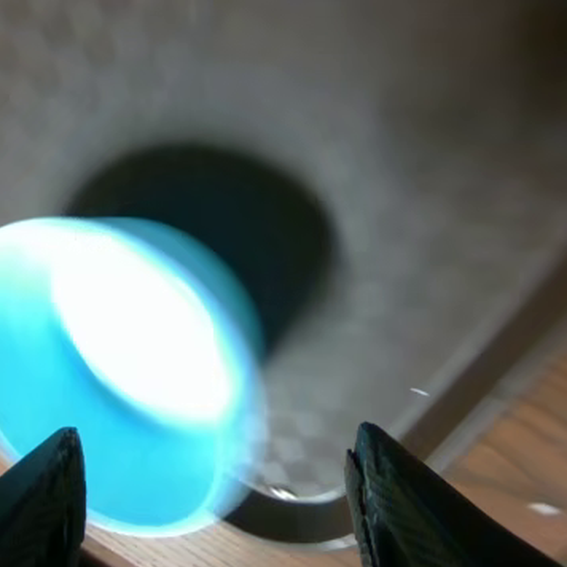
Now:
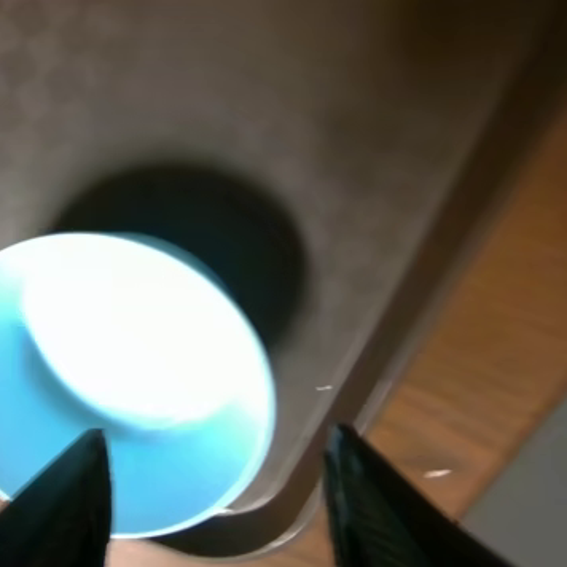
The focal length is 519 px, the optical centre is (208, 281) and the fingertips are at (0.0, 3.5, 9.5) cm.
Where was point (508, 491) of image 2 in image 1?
out of view
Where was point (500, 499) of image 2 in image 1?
out of view
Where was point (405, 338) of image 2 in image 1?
[531, 353]
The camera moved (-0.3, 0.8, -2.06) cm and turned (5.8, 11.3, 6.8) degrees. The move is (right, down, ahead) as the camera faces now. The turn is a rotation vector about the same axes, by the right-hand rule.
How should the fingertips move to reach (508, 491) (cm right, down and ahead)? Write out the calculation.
Match in image 1: out of view, so can't triangulate
Depth by eye ≈ 21.8 cm
Right of the camera ≈ 12.8 cm
Down from the camera ≈ 9.0 cm
Offset = (right, down, depth) - fingertips = (12.8, 9.0, 21.8) - (0.0, 3.5, 9.5) = (12.8, 5.5, 12.3) cm
Would closing now pinch that exact spot? no
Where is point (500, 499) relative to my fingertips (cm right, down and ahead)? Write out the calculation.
Match in image 1: out of view, so can't triangulate
Depth by eye ≈ 21.9 cm
Right of the camera ≈ 12.5 cm
Down from the camera ≈ 9.3 cm
Offset = (right, down, depth) - fingertips = (12.5, 9.3, 21.9) - (0.0, 3.5, 9.5) = (12.5, 5.8, 12.4) cm
Would closing now pinch that exact spot? no
